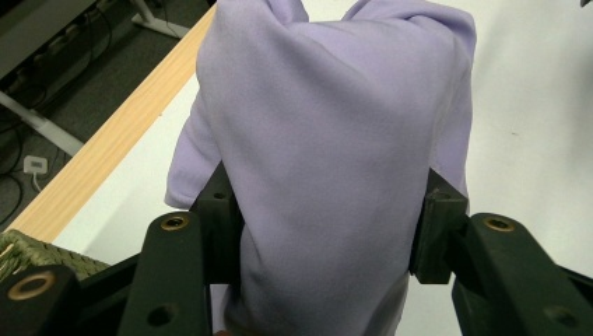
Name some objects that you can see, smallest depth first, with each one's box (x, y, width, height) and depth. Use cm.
green woven basket: [0, 230, 109, 51], 18.9 cm
white power adapter: [24, 155, 24, 20], 126.1 cm

